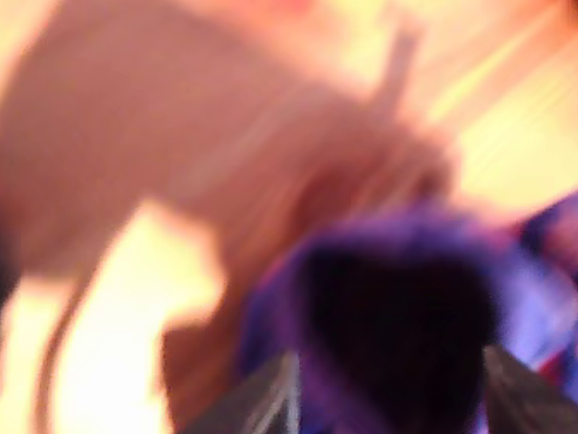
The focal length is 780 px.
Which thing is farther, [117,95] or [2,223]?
[117,95]

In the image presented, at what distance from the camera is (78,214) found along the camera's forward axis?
219 mm

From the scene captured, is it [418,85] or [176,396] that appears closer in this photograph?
[176,396]

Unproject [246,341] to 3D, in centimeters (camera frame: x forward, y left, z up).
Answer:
(21.4, 1.1, -3.4)

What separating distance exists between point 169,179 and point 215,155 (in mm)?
17

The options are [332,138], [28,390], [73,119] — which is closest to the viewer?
[28,390]

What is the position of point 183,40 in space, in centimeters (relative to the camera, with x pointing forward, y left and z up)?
(25.1, 3.3, 5.6)

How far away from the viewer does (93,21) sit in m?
0.240

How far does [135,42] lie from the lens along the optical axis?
24.4cm

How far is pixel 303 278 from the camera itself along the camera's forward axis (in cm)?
18.6

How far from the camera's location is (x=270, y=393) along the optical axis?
0.372 feet

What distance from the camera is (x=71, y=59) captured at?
0.766ft

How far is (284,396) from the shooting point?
115 millimetres

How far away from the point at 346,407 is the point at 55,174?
104mm

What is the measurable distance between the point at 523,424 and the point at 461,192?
0.602 feet

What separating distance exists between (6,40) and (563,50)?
223 mm

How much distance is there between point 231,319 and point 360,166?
0.236ft

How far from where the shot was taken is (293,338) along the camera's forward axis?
18.2cm

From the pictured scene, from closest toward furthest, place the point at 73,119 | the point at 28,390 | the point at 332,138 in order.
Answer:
the point at 28,390
the point at 73,119
the point at 332,138

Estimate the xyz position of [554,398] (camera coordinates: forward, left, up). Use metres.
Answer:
(0.105, -0.037, -0.025)

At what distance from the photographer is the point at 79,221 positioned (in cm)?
21.9

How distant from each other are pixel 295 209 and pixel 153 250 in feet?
0.155
